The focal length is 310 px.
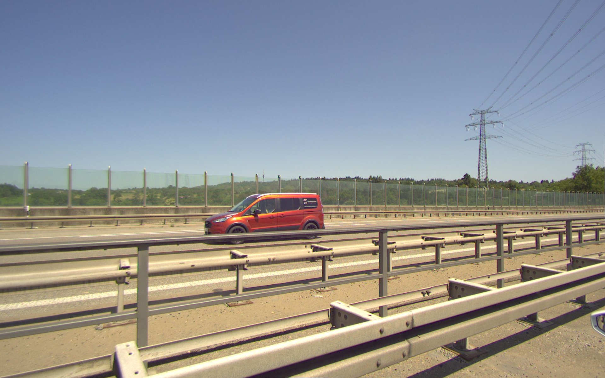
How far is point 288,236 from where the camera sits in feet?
39.6

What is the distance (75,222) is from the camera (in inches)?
734

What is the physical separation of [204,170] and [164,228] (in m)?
6.77

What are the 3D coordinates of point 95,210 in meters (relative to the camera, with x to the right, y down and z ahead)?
(-12.92, 1.17, 19.17)

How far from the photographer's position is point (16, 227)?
16113mm

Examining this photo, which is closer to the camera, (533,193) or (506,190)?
(506,190)

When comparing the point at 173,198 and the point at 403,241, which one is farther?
the point at 173,198

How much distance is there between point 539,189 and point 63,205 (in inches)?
2370

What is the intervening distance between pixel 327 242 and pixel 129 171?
15668 millimetres

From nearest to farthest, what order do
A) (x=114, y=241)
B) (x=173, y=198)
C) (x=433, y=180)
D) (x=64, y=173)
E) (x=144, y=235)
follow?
(x=114, y=241)
(x=144, y=235)
(x=64, y=173)
(x=173, y=198)
(x=433, y=180)

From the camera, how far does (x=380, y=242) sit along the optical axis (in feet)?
18.2

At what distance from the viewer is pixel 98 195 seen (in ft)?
63.6

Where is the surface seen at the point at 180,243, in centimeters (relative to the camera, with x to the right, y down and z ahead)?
(-422, 170, 1054)

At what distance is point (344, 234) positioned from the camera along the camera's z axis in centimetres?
1334

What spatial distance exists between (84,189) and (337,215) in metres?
16.1

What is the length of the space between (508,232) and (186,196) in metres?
19.9

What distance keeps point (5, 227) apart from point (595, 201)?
284 feet

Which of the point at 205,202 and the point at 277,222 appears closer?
the point at 277,222

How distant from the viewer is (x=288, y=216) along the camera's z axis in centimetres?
1204

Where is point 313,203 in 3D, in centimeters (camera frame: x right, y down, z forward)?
(37, 49, 1317)

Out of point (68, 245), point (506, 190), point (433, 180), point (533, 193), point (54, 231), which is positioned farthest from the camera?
point (533, 193)

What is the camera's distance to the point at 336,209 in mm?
13271

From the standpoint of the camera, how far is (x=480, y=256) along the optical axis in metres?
7.21
